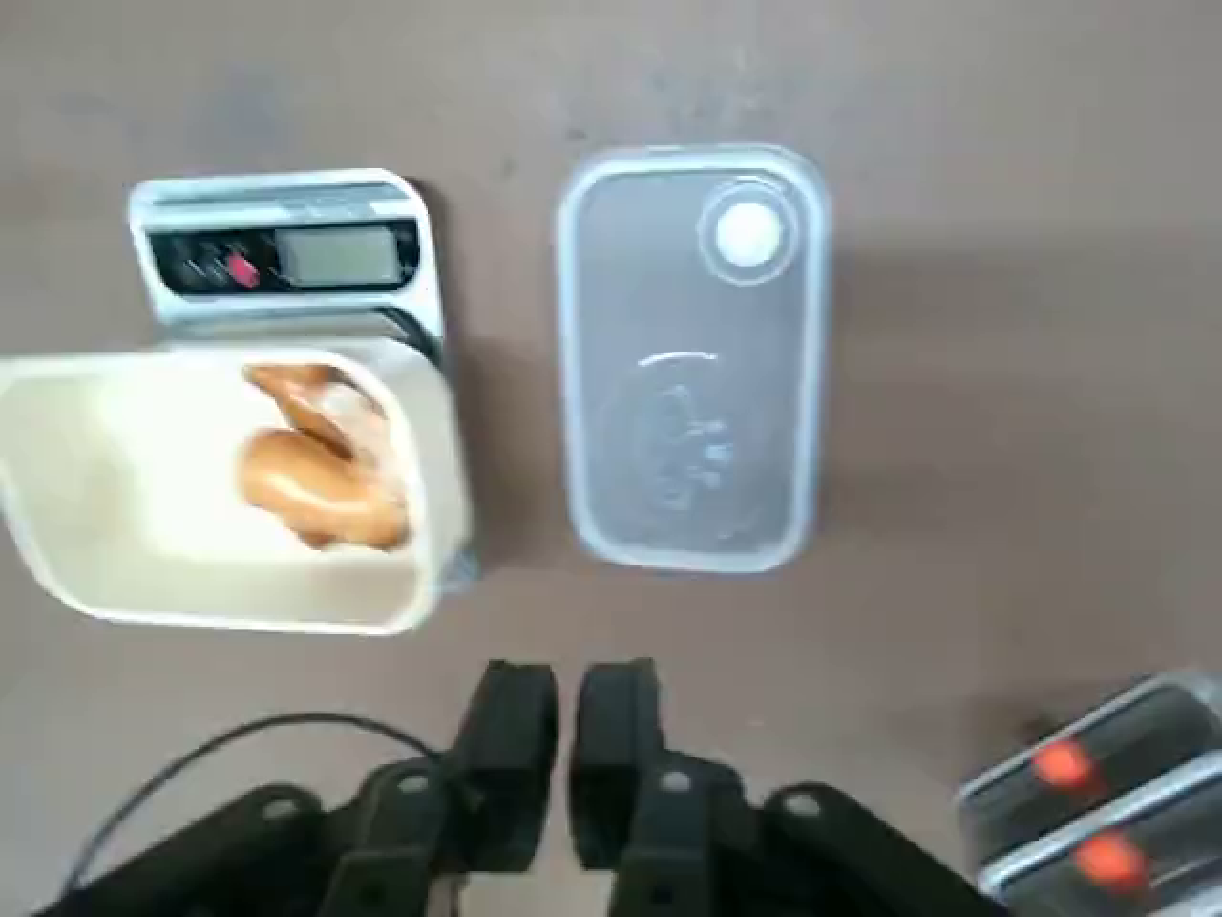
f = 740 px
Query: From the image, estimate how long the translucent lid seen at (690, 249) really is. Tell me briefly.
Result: At its longest, the translucent lid seen at (690, 249) measures roughly 0.192 m.
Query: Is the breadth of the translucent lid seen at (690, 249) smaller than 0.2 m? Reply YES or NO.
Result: YES.
